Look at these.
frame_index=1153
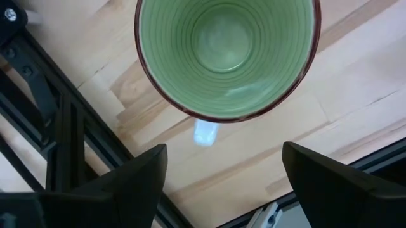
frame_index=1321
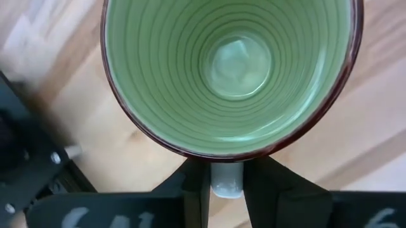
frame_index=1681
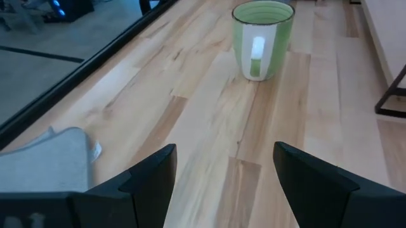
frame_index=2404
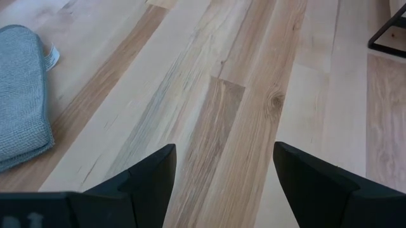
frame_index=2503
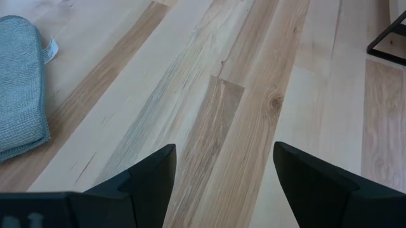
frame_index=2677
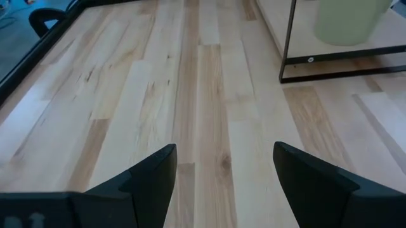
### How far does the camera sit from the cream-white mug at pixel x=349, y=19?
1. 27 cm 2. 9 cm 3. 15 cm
1

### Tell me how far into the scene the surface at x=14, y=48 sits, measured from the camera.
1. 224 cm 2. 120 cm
1

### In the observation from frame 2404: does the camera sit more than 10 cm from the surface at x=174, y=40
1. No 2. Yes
2

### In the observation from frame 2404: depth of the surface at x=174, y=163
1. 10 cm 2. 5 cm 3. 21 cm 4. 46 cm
1

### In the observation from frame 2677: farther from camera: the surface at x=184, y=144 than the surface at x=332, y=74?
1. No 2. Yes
1

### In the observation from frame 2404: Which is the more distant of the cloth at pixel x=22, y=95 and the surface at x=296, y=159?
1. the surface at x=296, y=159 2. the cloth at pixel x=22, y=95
2

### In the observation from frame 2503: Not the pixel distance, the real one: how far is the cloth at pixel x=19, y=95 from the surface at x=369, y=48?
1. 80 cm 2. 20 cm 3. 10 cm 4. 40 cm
4

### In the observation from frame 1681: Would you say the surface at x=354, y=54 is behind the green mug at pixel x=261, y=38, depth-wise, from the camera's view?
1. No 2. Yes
2

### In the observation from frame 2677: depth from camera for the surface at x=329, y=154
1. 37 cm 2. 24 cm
2

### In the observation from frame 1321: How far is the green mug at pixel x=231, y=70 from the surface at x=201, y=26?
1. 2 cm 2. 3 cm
2

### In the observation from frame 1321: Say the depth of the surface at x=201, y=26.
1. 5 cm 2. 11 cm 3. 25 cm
2

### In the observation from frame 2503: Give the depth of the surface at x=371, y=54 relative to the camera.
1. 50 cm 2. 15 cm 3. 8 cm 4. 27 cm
4

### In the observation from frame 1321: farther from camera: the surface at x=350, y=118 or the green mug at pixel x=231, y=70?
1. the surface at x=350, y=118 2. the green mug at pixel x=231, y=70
1

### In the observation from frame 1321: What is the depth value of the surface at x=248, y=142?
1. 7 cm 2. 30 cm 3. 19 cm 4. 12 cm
1

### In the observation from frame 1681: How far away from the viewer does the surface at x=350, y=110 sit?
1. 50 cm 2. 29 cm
2

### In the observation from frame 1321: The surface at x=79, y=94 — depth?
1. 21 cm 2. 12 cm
1

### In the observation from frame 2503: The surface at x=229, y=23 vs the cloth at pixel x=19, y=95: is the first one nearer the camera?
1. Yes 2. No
2

